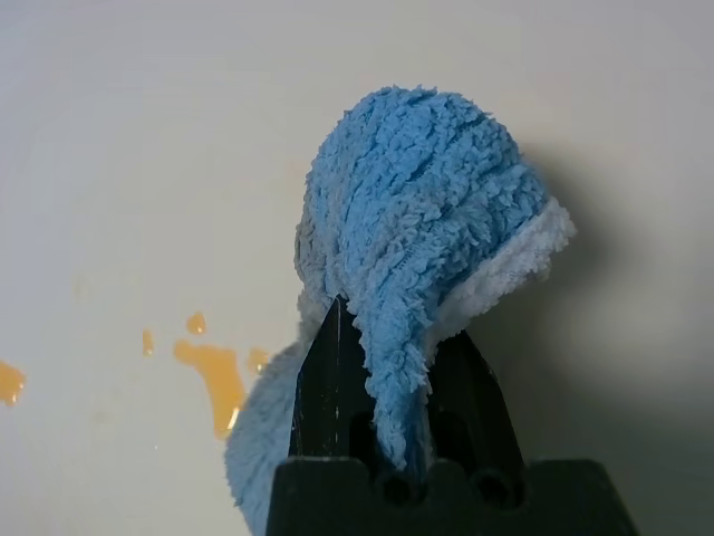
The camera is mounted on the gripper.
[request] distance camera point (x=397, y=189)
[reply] The depth is 9.4 centimeters.
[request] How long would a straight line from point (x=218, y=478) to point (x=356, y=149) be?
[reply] 14.5 centimeters or so.
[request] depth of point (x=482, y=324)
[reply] I'd estimate 14.7 centimeters.
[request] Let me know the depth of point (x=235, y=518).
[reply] It's 16.5 centimeters away.
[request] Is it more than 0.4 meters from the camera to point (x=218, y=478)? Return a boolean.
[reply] false
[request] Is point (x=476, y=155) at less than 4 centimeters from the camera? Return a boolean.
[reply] false
